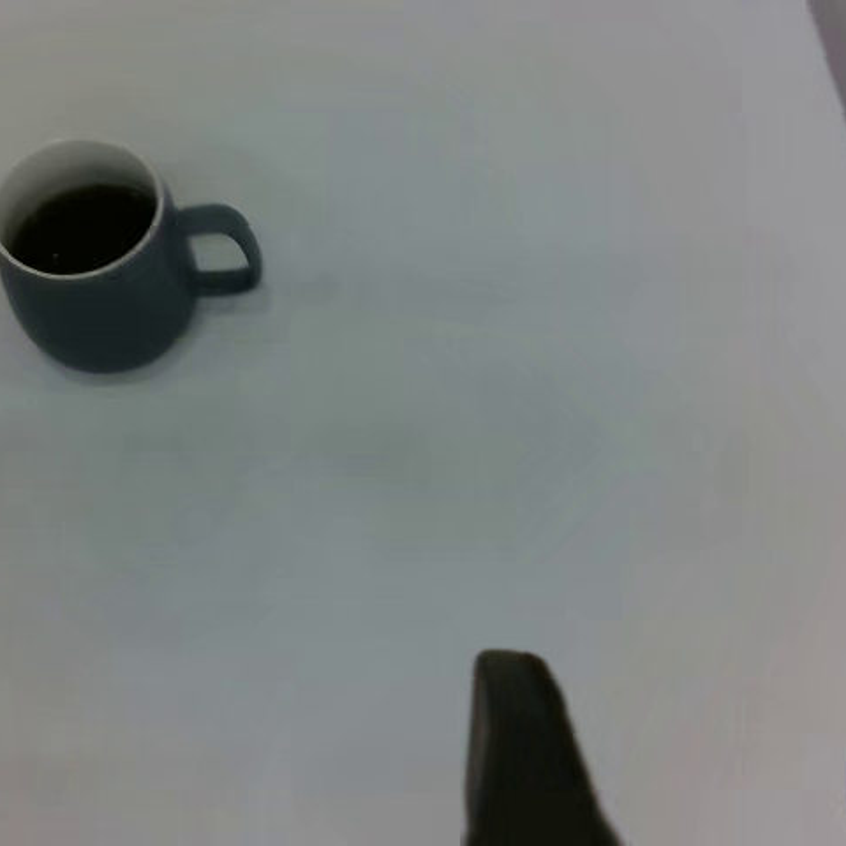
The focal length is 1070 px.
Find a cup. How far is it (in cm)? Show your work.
Location: (108, 318)
Edges: (42, 148), (179, 336)
Size in the image = √((179 − 42)² + (336 − 148)²) = 233 px
Real size ≈ 11.7 cm
Distance from the camera = focal length × real size ÷ size in the image = 1070 × 11.7 ÷ 233 = 53.7 cm
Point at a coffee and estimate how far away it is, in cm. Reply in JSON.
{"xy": [92, 224], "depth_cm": 55.8}
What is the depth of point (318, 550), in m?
0.495
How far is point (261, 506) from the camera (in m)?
0.504
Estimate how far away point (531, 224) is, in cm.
56.5
